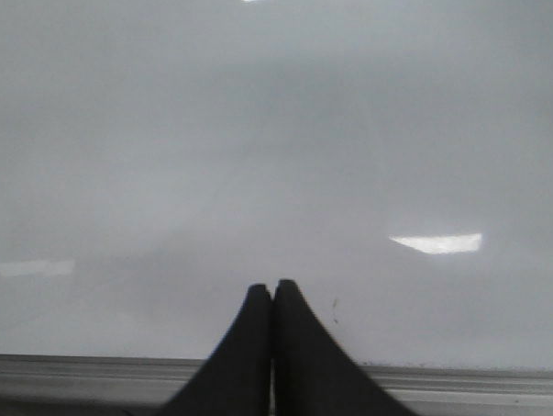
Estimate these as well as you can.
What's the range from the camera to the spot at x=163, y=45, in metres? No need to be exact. 0.18 metres
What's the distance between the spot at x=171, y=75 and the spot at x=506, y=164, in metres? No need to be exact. 0.14 metres
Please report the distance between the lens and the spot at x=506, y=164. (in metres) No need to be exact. 0.17 metres
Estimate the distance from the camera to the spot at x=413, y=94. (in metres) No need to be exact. 0.17 metres
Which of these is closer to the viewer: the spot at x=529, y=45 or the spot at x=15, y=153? The spot at x=529, y=45
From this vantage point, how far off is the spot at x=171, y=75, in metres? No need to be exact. 0.19 metres
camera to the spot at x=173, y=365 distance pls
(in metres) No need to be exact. 0.19 metres
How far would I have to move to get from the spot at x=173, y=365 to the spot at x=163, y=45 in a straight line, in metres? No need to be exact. 0.13 metres
